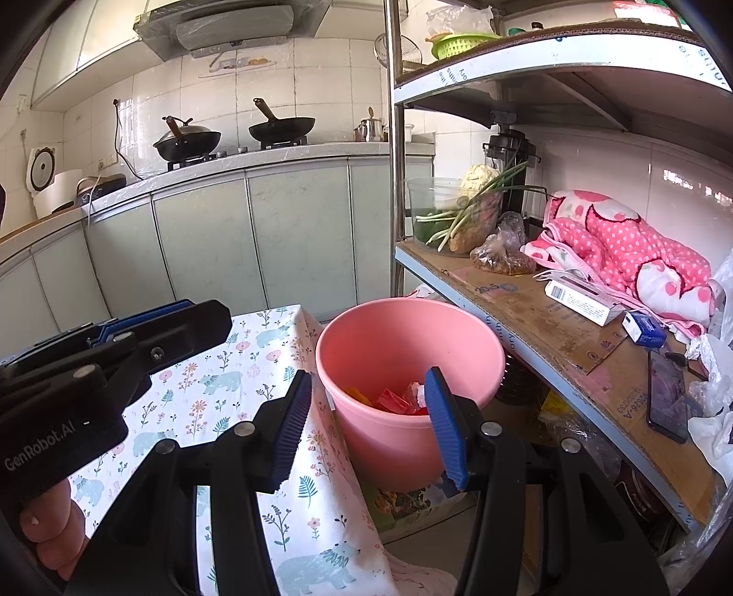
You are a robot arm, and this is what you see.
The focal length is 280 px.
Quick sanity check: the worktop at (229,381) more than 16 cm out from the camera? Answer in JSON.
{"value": true}
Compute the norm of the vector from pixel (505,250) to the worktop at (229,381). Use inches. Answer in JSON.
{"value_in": 20.5}
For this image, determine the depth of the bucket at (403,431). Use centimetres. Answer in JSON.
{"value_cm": 24.4}
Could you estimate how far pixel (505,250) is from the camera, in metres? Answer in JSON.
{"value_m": 0.498}
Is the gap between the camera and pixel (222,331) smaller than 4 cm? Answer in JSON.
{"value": false}
